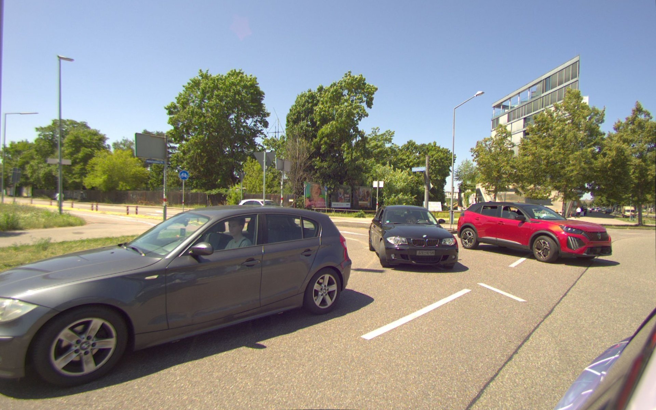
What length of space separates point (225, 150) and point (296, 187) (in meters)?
18.5

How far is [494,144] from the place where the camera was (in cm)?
3084

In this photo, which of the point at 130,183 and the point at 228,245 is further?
the point at 130,183

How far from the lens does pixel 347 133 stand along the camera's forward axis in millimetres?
40262

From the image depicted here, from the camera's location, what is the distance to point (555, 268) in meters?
7.78

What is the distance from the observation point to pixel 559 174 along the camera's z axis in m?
33.3

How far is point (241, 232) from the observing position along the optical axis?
4.16 metres

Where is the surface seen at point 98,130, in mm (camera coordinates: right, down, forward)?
(-40025, -12078, 60340)

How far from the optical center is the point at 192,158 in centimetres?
5311

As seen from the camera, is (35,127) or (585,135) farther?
(35,127)

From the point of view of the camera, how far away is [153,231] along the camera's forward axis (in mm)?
4127

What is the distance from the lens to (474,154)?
103ft

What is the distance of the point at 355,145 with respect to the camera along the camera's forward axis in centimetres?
4034

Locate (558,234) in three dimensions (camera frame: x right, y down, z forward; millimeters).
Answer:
(5914, 800, 8526)

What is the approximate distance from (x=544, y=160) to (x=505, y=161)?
24.1 ft

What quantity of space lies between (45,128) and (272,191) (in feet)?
178

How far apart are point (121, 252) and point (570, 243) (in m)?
9.55

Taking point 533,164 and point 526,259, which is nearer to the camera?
point 526,259

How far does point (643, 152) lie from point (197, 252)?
43.9 m

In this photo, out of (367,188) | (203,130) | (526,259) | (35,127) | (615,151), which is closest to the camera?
(526,259)

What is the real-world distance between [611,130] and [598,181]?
4.65m

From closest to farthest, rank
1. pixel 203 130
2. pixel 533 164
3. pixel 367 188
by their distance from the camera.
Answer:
1. pixel 533 164
2. pixel 367 188
3. pixel 203 130

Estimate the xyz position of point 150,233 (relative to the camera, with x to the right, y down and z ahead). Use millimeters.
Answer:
(-2188, 391, 4284)
